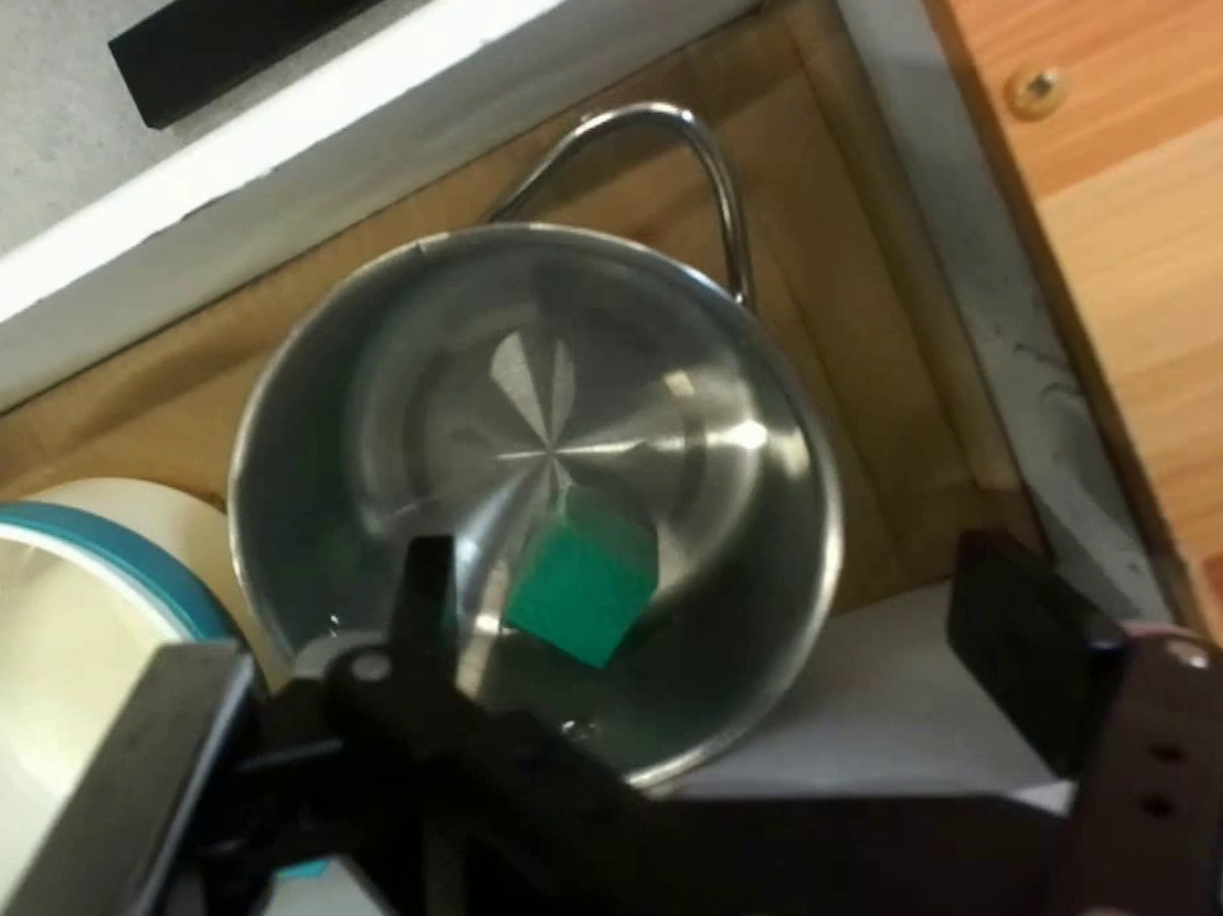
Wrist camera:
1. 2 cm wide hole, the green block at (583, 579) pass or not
no
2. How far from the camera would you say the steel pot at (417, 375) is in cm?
24.5
